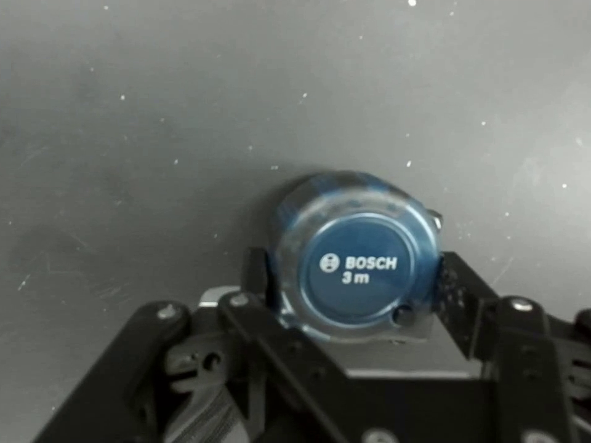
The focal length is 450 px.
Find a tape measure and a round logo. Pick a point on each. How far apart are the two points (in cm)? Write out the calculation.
Tape measure: at (353, 229), depth ≈ 14.6 cm
Round logo: at (329, 263), depth ≈ 14.7 cm
Gap across the image ≈ 1.4 cm
Depth gap = 14.7 - 14.6 = 0.1 cm
Distance = √(gap across the image² + depth gap²) = √(1.4² + 0.1²) = 1.4 cm
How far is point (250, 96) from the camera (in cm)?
16.8
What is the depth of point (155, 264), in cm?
17.9
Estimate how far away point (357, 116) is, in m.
0.175
